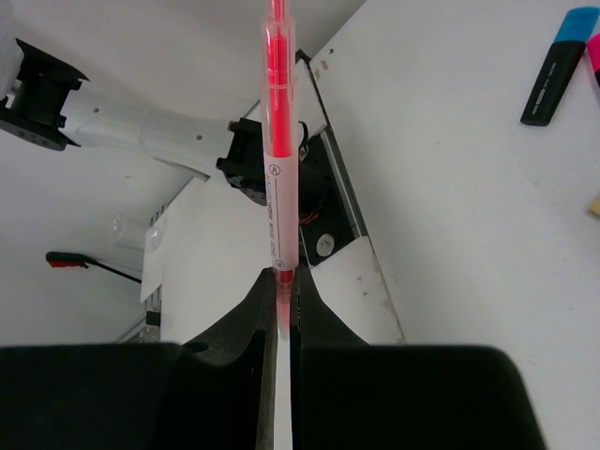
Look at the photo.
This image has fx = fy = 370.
If you measured straight from the surface at (446,299) to the surface at (143,234) with a ruler, what would you get? Report lengths in inches. A rough figure will do.
Answer:
29
Assess if the pink barrel near (279,150) is at a larger distance from the camera than the surface at (469,161). Return a boolean.
Answer:
false
How far is the surface at (446,299) from me, looking through this camera? Report lengths in inches. A rough figure will do.
Answer:
13
How far from the camera would you say the surface at (395,97) is? Report lengths in inches. A rough figure will do.
Answer:
18
37 in — is the surface at (392,96) closer than that to the camera? Return a boolean.
Answer:
true
please estimate depth for the surface at (314,260)
Report lengths in inches. A rough figure will do.
Answer:
19
